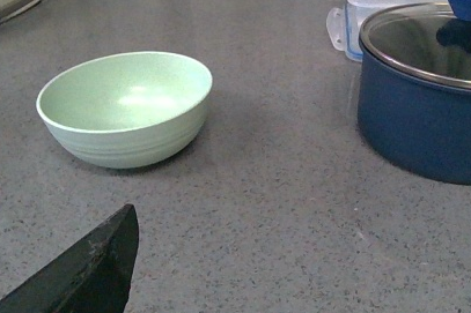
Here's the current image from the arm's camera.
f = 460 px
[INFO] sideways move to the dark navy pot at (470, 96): right: 118 mm
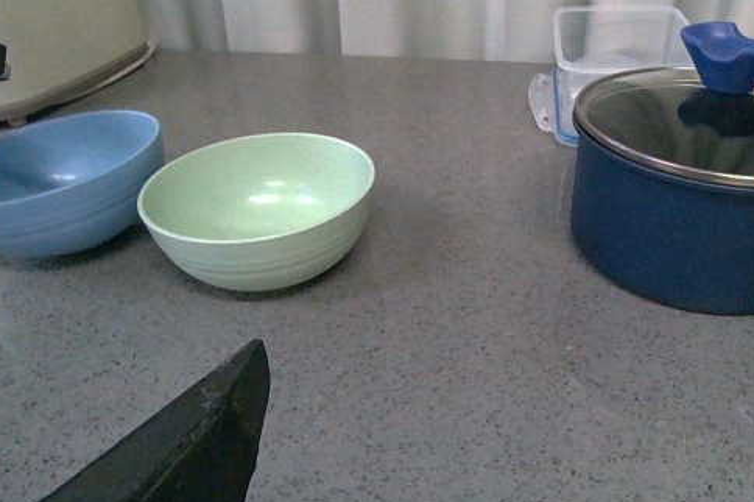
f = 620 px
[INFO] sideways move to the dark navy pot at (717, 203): right: 118 mm
